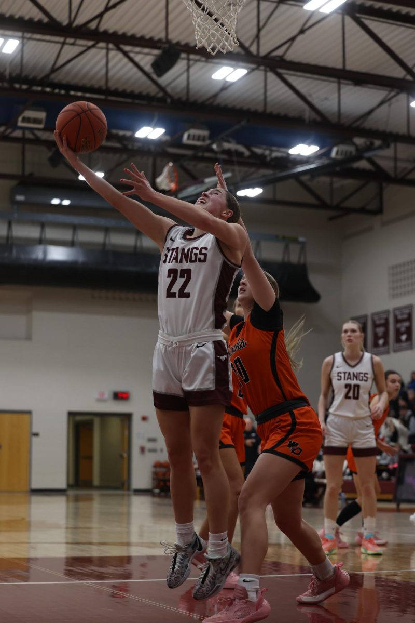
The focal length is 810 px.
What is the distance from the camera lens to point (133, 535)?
954 cm

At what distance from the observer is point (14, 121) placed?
18108 millimetres

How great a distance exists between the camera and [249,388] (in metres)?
4.51

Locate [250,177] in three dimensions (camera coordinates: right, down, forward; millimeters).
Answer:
(1352, -4178, 25311)

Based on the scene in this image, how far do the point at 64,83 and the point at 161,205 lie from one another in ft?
54.3

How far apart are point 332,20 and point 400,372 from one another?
453 inches

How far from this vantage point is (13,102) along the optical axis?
18.3 m

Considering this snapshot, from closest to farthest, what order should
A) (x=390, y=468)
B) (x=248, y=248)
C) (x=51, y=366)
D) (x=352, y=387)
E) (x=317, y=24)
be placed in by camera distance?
1. (x=248, y=248)
2. (x=352, y=387)
3. (x=317, y=24)
4. (x=390, y=468)
5. (x=51, y=366)

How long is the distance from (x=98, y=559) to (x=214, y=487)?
2.91m

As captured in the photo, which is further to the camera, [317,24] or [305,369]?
[305,369]

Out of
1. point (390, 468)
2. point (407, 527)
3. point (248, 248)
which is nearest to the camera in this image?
point (248, 248)

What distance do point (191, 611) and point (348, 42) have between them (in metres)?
15.0

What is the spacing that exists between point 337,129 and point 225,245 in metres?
15.0

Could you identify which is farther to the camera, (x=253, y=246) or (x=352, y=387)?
(x=253, y=246)

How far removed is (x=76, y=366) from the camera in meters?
24.7

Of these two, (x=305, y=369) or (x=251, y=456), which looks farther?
(x=305, y=369)

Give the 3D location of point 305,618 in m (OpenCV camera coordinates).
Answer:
(0.50, 1.58, 4.17)

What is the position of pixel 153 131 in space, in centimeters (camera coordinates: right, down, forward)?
(-128, -423, 1911)

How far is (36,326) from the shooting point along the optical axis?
24297 millimetres

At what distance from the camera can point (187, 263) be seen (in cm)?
434

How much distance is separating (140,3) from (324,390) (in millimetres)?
10303

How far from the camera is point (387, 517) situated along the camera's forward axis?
44.0 ft

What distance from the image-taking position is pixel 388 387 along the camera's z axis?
970 cm
